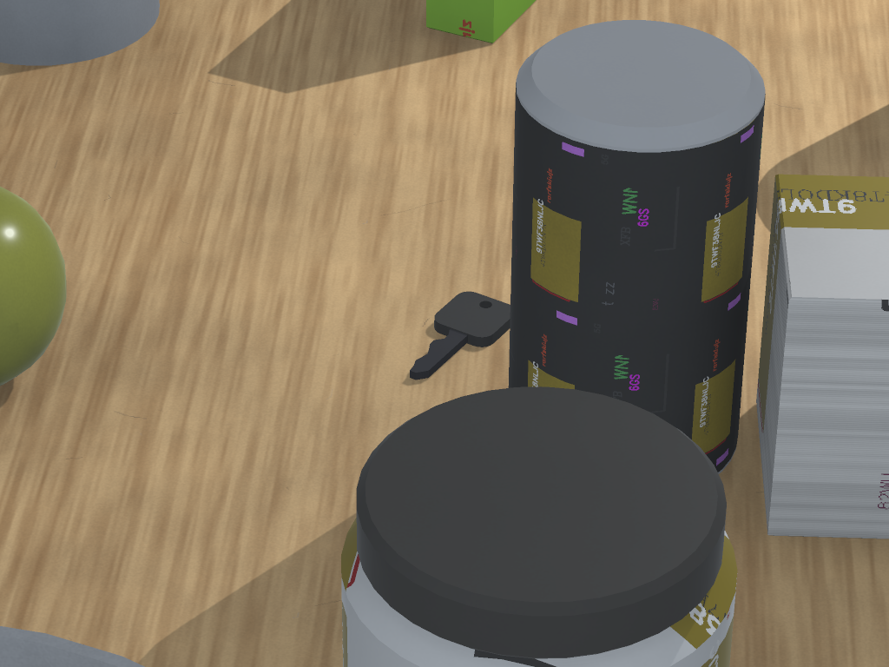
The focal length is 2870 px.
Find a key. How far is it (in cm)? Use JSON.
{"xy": [462, 328], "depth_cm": 86.7}
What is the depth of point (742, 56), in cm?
76.5
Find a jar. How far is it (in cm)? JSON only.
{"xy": [538, 539], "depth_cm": 59.5}
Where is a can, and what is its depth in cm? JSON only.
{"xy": [637, 221], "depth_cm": 74.5}
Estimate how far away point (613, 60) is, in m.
0.76
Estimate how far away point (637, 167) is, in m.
0.74
